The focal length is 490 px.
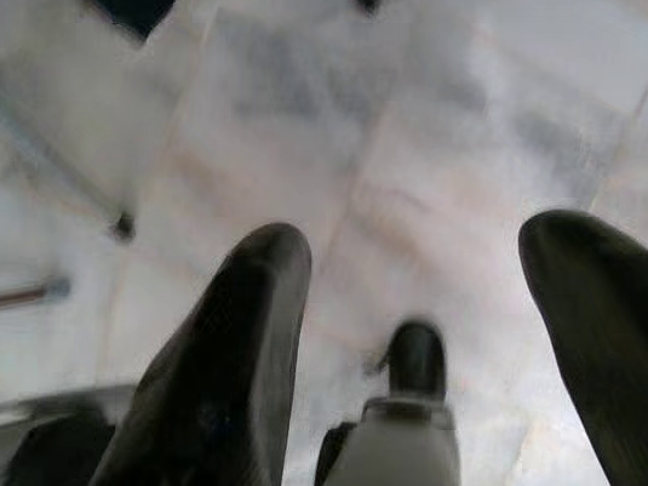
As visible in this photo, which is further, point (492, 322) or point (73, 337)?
point (73, 337)

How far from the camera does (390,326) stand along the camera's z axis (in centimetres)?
62.3

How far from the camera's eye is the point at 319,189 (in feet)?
2.07

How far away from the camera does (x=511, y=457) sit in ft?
1.99

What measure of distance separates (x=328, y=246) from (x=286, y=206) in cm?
7.6

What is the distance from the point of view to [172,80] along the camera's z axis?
0.67 metres

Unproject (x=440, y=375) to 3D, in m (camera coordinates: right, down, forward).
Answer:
(0.147, 0.165, 0.608)

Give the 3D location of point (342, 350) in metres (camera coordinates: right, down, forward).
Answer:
(0.026, 0.139, 0.637)

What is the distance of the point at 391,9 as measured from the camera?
23.42 inches

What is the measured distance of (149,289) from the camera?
0.68 metres

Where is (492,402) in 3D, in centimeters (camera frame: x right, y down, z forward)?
(21.2, 20.0, 60.5)

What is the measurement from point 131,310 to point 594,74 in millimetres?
670

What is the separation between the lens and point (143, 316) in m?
0.69

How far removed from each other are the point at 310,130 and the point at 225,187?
0.445 feet

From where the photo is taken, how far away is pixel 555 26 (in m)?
0.56

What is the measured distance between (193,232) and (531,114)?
45.8 cm

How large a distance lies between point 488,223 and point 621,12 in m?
0.29

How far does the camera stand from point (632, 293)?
6.6 cm

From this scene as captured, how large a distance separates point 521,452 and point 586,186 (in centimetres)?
34.1

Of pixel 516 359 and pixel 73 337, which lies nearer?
pixel 516 359

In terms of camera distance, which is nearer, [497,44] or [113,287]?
[497,44]
